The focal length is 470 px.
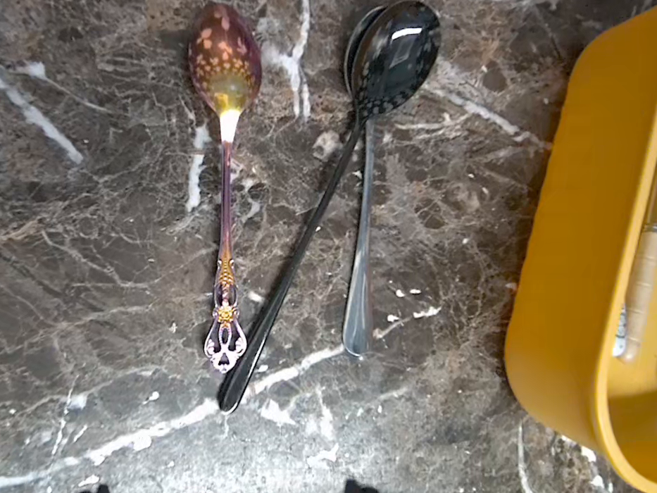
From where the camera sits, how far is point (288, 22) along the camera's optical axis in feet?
0.788

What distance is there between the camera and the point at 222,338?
22.4 cm

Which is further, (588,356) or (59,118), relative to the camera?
(588,356)

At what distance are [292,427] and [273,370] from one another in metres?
0.030

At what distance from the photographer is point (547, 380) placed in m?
0.269

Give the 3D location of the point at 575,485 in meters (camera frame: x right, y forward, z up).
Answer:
(0.143, 0.333, -0.136)

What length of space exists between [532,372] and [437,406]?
5.0cm

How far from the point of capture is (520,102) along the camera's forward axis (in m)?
0.309

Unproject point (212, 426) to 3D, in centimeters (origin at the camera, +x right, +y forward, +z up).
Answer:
(-5.8, 22.5, -8.2)

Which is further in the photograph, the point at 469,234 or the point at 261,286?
the point at 469,234

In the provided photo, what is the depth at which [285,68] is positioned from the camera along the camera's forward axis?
0.787ft

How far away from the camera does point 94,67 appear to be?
196mm

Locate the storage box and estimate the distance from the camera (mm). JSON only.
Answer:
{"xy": [556, 282], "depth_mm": 274}

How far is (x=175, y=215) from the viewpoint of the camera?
0.704 feet

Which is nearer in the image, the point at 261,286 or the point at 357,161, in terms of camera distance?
the point at 261,286

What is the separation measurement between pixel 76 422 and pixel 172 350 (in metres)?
0.052

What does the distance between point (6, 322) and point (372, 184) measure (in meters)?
0.190

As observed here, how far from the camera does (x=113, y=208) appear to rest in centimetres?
20.1
